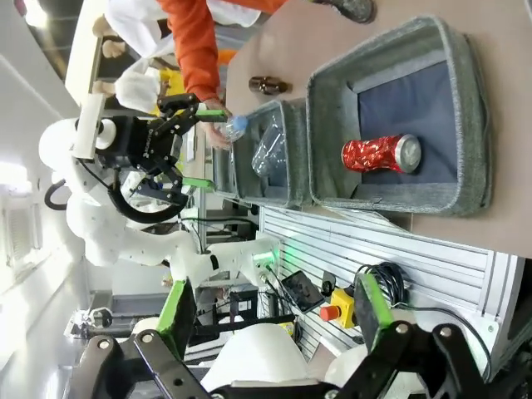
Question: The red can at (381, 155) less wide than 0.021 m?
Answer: no

